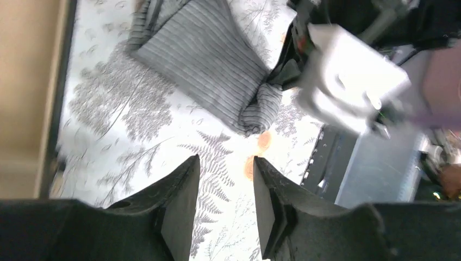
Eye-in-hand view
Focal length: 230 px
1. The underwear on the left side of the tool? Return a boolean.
true
